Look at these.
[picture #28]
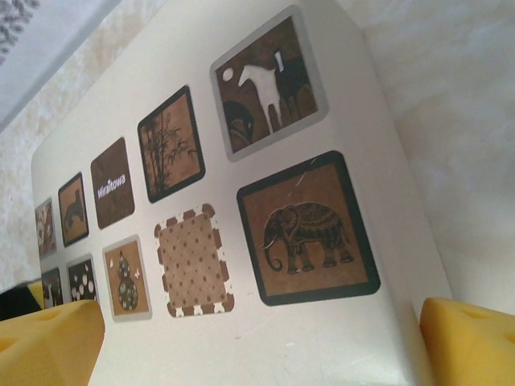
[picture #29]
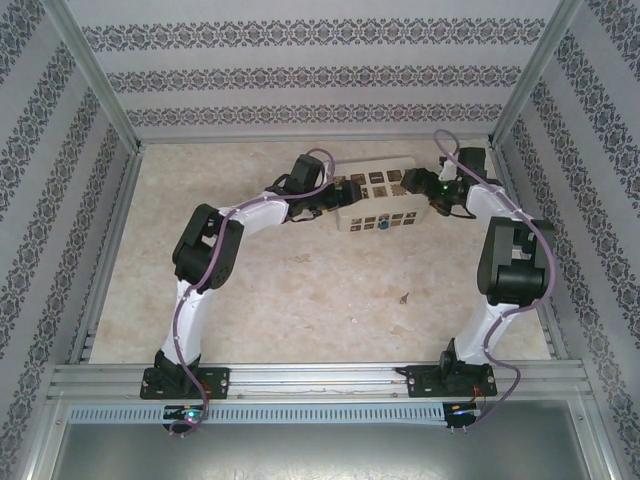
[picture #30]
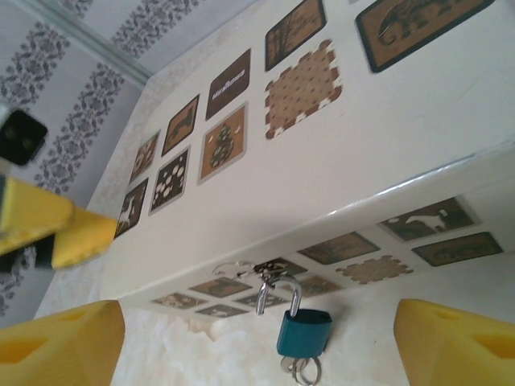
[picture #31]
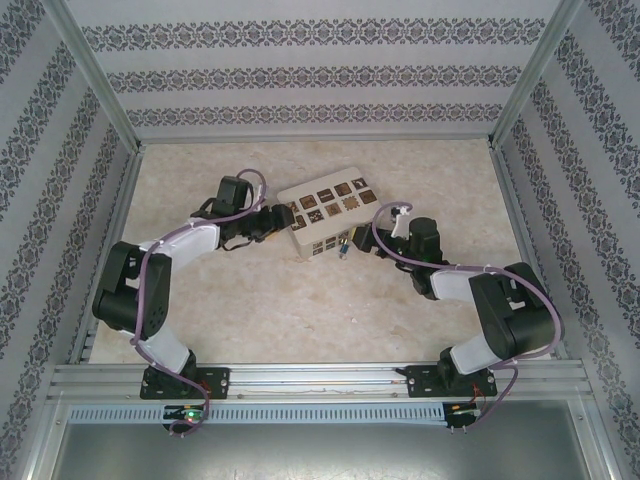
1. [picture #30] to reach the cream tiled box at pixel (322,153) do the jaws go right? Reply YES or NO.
YES
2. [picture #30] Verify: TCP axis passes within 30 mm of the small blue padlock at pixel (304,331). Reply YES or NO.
NO
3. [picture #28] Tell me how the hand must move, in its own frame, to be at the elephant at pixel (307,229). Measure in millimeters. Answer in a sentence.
Relative to the jaws and in their own frame, the elephant at pixel (307,229) is 15 mm to the right, 20 mm up and 16 mm forward.
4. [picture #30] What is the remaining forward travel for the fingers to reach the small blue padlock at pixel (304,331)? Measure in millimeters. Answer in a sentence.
The along-axis distance from the fingertips to the small blue padlock at pixel (304,331) works out to 43 mm.
